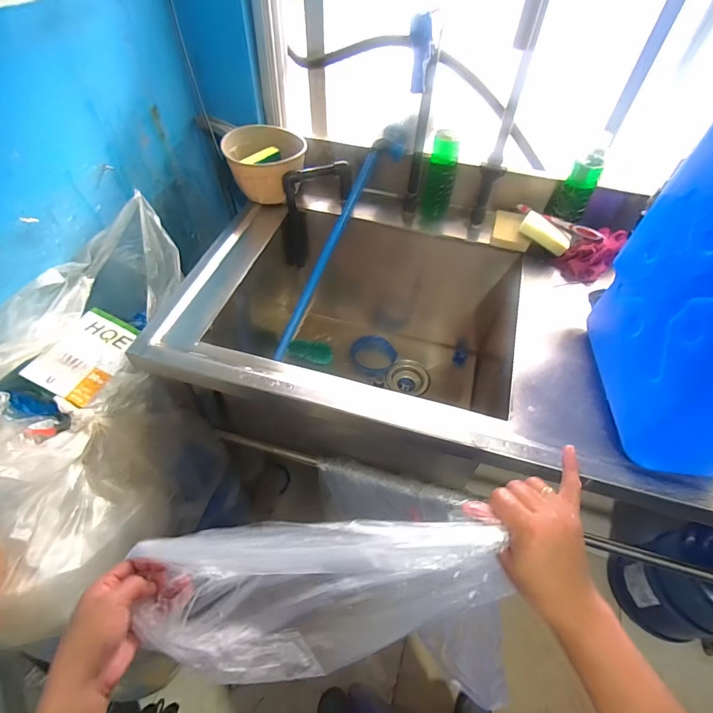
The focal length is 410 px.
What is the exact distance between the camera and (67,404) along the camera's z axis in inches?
25.49

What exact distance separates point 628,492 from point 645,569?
2.479 ft

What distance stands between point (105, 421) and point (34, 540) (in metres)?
0.181

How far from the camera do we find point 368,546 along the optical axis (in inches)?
14.39

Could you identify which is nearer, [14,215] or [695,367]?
[695,367]

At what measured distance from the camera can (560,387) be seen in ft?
2.131

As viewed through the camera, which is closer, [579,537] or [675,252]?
[579,537]

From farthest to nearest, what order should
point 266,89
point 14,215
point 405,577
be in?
point 266,89 → point 14,215 → point 405,577

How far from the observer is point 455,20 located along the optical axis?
814mm

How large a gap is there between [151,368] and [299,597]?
43.3 centimetres

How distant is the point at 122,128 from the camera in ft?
2.485

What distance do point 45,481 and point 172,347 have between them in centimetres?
25.1

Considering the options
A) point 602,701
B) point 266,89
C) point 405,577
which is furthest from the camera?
point 266,89

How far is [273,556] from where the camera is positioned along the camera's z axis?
39.4 cm

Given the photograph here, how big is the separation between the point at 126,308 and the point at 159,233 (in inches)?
7.40

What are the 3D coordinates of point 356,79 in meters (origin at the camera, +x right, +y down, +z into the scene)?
(0.000, -0.628, 0.933)

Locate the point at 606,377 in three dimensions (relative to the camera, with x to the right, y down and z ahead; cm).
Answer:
(37.5, 3.2, 60.7)

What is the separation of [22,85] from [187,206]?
0.395m

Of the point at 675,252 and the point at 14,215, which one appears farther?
the point at 14,215

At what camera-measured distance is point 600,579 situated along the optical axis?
1.233 meters

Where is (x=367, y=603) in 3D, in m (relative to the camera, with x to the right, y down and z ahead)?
(0.013, 0.274, 0.446)

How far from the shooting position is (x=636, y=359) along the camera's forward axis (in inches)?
21.35

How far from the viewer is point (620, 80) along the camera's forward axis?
2.579ft
